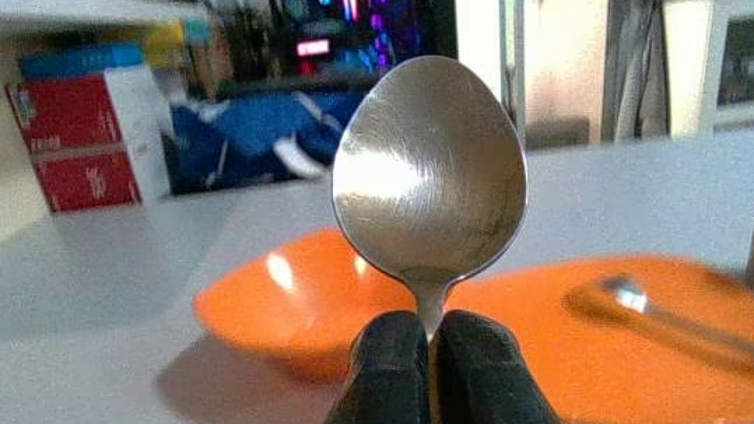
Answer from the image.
How wide must the gripper open to fit around the spoon?
Answer:
1.9 in.
What is the distance between the spoon and the orange plate, measured point to point?
Answer:
12.4 in.
